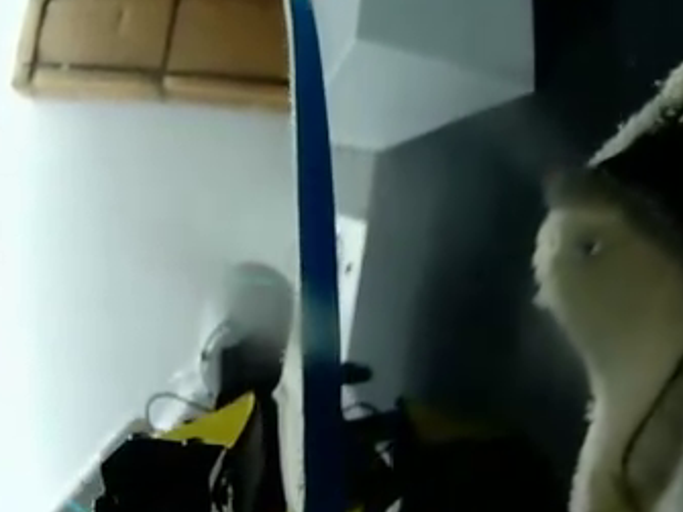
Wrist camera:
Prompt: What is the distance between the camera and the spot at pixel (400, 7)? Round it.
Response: 26 cm

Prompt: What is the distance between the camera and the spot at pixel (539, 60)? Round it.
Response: 28 cm

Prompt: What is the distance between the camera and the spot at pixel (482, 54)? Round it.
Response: 27 cm

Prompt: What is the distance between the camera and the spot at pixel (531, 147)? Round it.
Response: 29 cm

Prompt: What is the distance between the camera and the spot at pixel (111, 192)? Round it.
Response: 134 cm

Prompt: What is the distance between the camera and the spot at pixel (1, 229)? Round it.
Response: 126 cm

